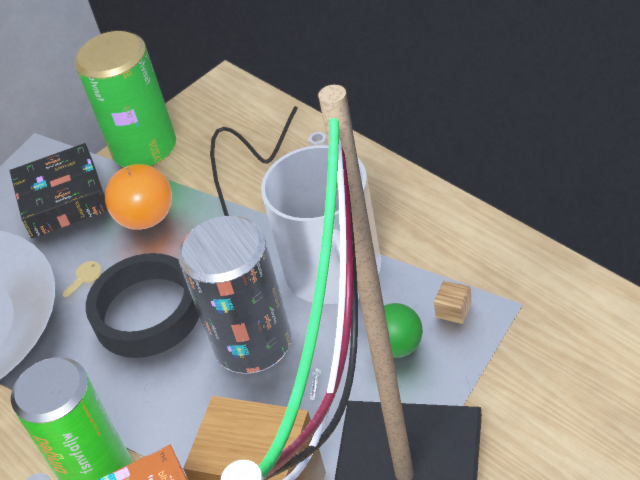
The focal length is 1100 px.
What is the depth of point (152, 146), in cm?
105.2
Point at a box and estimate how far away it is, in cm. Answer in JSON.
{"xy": [58, 190], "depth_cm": 102.9}
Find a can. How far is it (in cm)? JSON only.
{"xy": [236, 293], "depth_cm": 80.9}
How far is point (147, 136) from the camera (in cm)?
104.1
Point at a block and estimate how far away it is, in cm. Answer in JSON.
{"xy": [453, 302], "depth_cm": 87.3}
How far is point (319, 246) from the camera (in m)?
0.868
